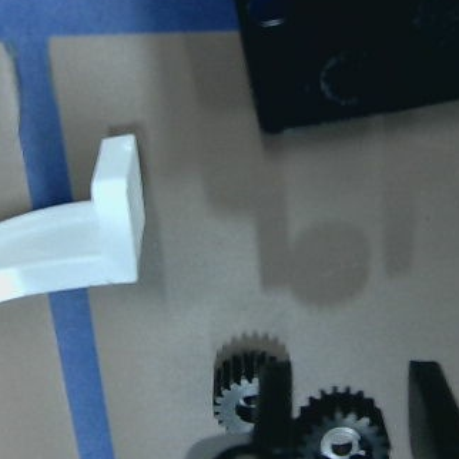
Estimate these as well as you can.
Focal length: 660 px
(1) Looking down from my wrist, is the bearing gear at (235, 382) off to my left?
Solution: yes
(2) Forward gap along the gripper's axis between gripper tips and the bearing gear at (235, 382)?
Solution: 1.7 centimetres in the pointing direction.
